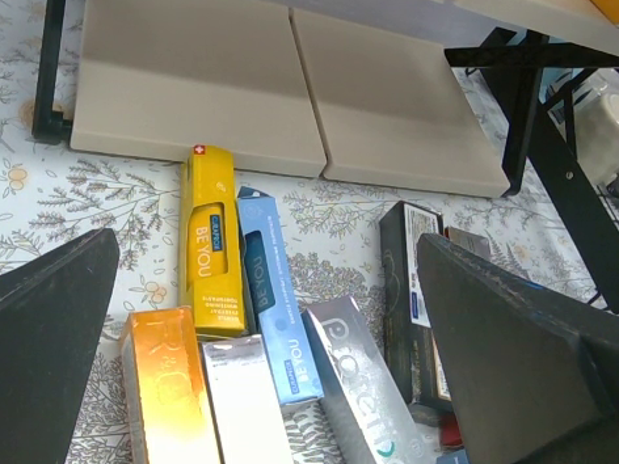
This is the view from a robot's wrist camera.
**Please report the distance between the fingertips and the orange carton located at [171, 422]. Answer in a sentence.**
The gap between the jaw tips and the orange carton located at [171, 422] is about 19.3 centimetres.

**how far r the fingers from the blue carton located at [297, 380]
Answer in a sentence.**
Measured from the fingertips, the blue carton located at [297, 380] is 22.5 centimetres away.

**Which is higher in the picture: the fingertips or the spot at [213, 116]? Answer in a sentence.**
In the picture, the spot at [213, 116] appears higher than the fingertips.

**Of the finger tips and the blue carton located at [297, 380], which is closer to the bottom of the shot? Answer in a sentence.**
The blue carton located at [297, 380] is nearer the bottom of the shot than the finger tips.

